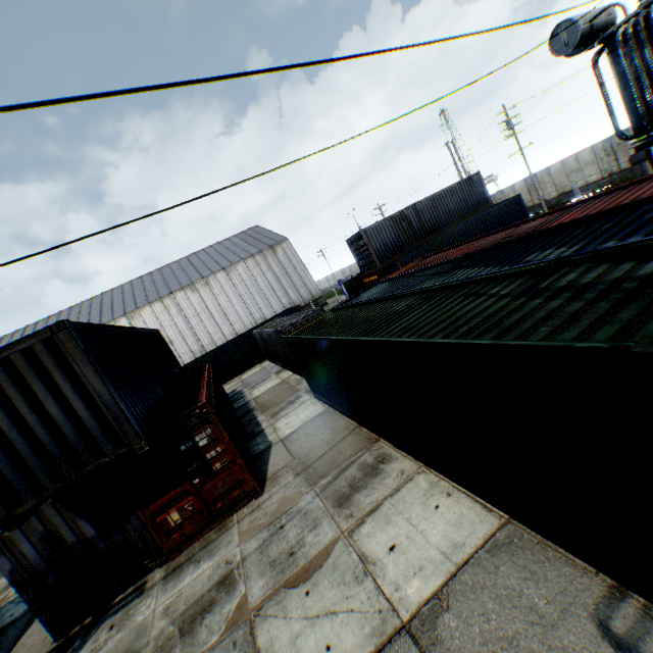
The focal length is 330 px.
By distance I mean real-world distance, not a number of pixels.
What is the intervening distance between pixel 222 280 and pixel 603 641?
4444 cm

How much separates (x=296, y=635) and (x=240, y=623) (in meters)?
1.27

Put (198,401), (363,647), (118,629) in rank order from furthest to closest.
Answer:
1. (198,401)
2. (118,629)
3. (363,647)

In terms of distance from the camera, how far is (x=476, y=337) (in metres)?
4.14

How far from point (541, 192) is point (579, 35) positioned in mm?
27586

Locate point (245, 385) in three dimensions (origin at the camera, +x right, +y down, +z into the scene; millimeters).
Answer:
(-5974, 4321, 24047)

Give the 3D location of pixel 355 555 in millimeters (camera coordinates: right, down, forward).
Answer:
(500, 3938, 5613)

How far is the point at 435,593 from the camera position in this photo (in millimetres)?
4430

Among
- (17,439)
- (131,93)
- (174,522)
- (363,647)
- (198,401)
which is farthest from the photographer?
(198,401)

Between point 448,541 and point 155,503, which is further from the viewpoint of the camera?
point 155,503

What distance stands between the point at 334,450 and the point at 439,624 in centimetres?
528

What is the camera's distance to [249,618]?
5.48 metres

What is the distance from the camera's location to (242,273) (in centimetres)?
4422

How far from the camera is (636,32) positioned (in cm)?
789

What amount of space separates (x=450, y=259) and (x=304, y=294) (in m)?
35.9

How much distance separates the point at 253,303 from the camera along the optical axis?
43.7 metres

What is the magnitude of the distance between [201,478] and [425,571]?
5948mm

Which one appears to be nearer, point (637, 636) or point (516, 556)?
point (637, 636)

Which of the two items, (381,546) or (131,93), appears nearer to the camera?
(131,93)

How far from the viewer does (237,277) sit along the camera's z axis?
44.0 meters

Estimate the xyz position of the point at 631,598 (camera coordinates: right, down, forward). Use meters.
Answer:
(3.21, 2.86, 3.44)

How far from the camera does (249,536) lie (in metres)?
7.52

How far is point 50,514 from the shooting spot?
291 inches
